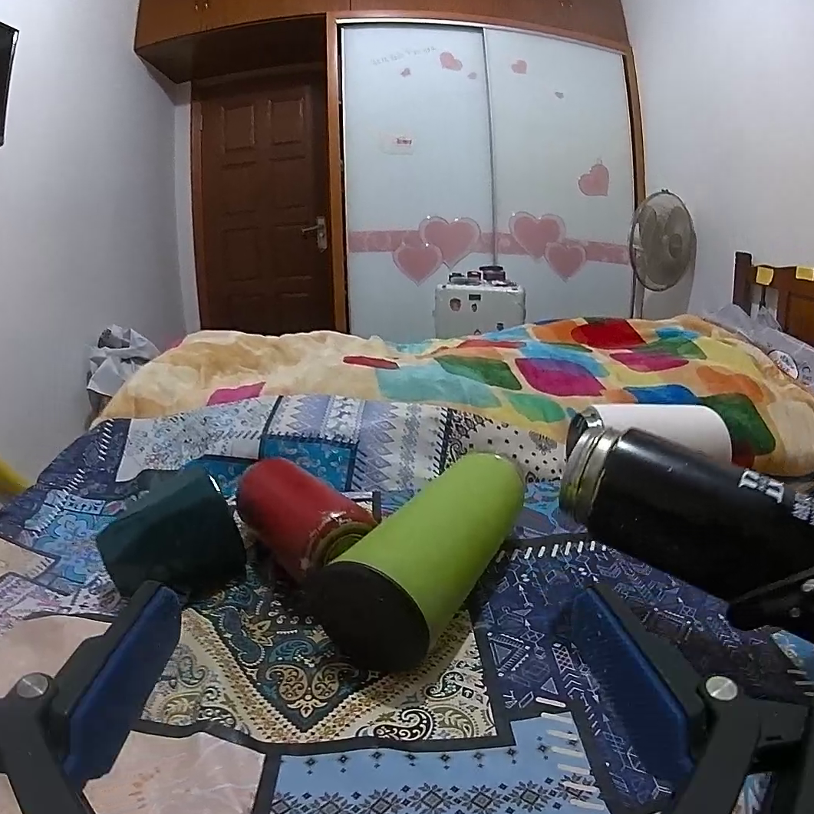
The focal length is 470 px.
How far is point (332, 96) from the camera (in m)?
1.700
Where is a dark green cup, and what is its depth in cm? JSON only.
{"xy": [173, 537], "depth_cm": 26.5}
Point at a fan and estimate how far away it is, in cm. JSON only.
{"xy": [664, 242], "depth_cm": 148.8}
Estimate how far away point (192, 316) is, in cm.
270.7
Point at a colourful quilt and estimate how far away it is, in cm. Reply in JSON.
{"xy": [568, 387], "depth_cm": 78.7}
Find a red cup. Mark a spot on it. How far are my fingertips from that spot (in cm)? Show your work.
Where the fingertips would meet: pixel (375, 574), depth ≈ 13.1 cm
Red cup: pixel (300, 518), depth ≈ 27.2 cm
Ahead = object depth − fingertip depth = 27.2 − 13.1 = 14.1 cm
Right of the fingertips ≈ -4.4 cm
Down from the fingertips ≈ 0.4 cm
Distance = √(ahead² + right² + down²) = √(14.1² + (-4.4)² + 0.4²) = 14.8 cm
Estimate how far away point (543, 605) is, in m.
0.259
